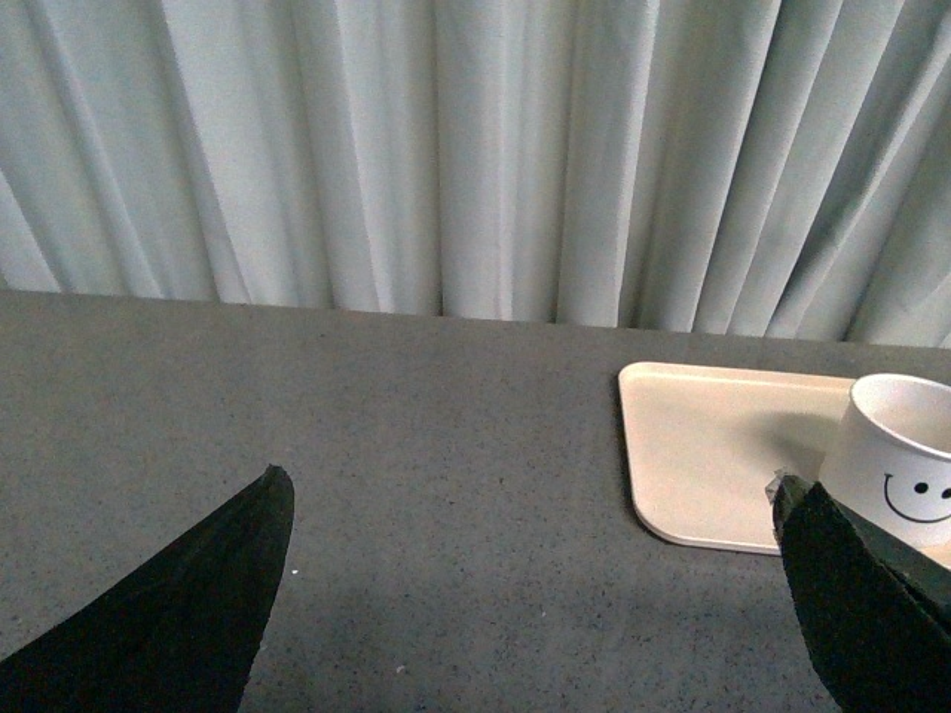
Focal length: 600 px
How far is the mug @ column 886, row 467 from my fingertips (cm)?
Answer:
Around 35 centimetres
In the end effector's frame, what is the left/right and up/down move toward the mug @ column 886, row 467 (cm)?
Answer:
Right 24 centimetres and down 16 centimetres
